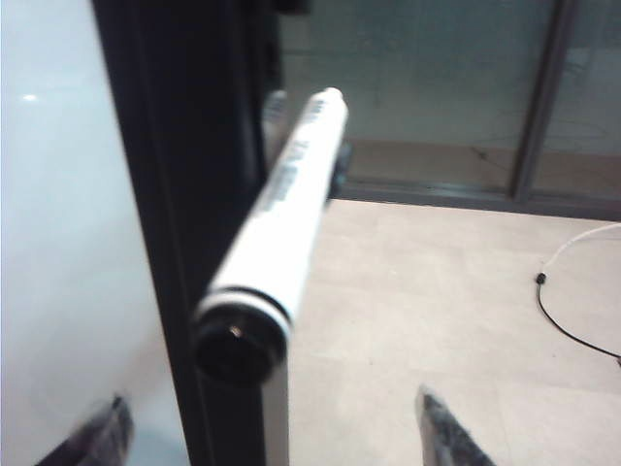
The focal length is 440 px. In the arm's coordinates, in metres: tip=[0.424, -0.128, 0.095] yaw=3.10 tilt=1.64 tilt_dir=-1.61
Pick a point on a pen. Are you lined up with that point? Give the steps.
Pen: pixel (277, 219)
Where the gripper would land if it went straight down: (274, 403)
Error right in the image ~ 0.000 m
Error up in the image ~ 0.009 m
Image right, in the arm's axes = (cos(yaw), sin(yaw)) = (cos(3.10), sin(3.10)) = (-0.999, 0.042)
Image up, in the arm's axes = (-sin(yaw), cos(yaw)) = (-0.042, -0.999)
Move = error right * image right + error up * image up = 0.000 * (-0.999, 0.042) + 0.009 * (-0.042, -0.999) = (0.000, -0.009) m
Goal = tip + move = (0.424, -0.128) + (0.000, -0.009) = (0.424, -0.137) m
Length of the move = sqrt(0.000**2 + (-0.009)**2) = 0.009 m
Lined up (within 0.02 m)? 0.009 < 0.02, so yes
